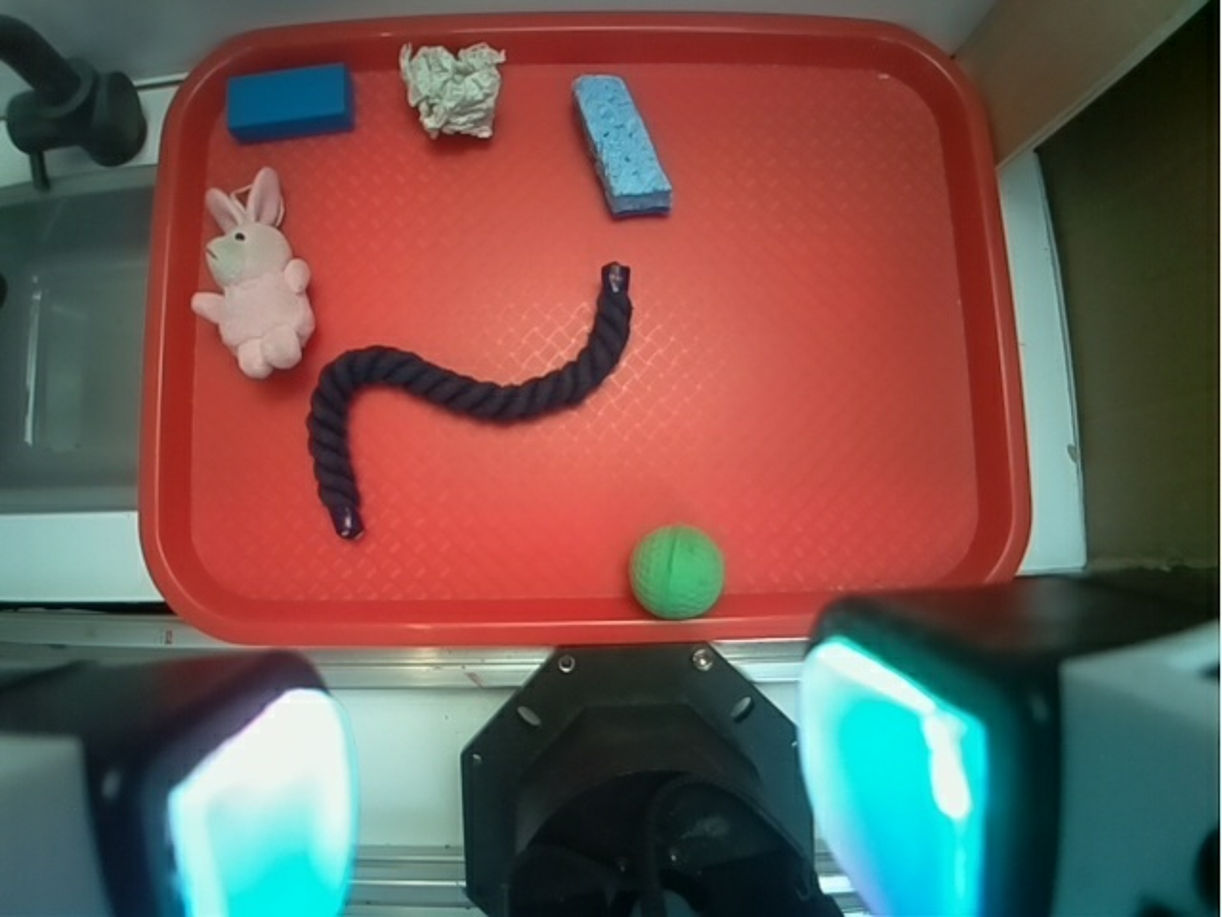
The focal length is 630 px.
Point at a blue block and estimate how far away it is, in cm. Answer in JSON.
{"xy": [634, 180], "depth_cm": 27.9}
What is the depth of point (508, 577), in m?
0.28
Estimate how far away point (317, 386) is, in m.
0.28
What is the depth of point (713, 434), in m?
0.29
